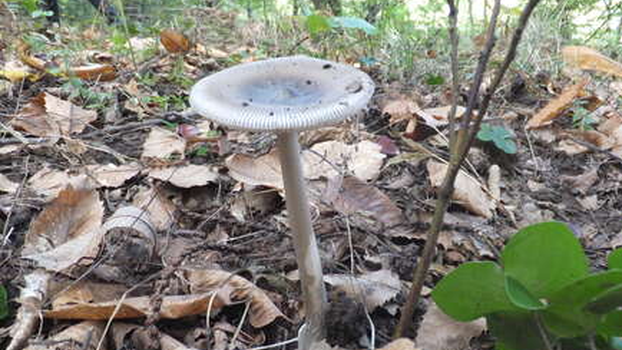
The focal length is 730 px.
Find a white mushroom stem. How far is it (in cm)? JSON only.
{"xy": [303, 240], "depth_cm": 31.5}
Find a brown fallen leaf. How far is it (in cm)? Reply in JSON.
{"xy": [235, 293], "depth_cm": 33.2}
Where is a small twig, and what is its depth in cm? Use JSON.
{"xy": [211, 344], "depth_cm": 31.1}
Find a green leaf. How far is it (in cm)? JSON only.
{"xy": [576, 303], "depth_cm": 22.9}
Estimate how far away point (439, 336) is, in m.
0.302
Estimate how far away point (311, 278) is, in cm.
32.0
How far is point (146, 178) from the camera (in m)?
0.430
